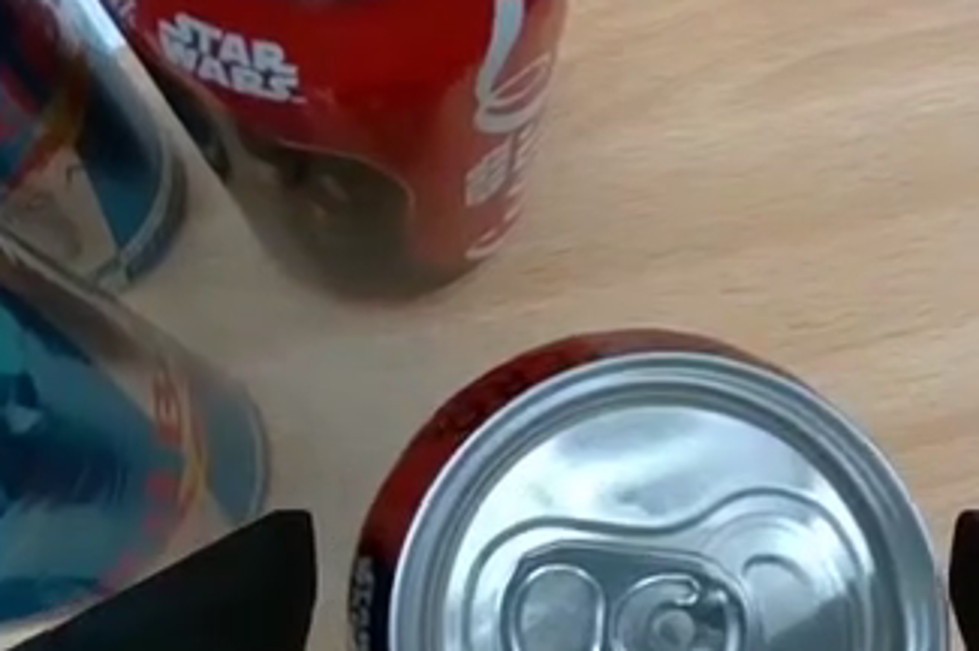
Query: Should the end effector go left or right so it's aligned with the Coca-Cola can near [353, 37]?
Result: The answer is left.
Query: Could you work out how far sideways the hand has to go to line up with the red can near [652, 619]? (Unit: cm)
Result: Best guess: 0.1 cm right.
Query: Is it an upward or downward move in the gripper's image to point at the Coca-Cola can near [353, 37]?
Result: I'd say up.
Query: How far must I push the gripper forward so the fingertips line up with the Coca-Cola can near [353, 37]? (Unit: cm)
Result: Approx. 1.9 cm.
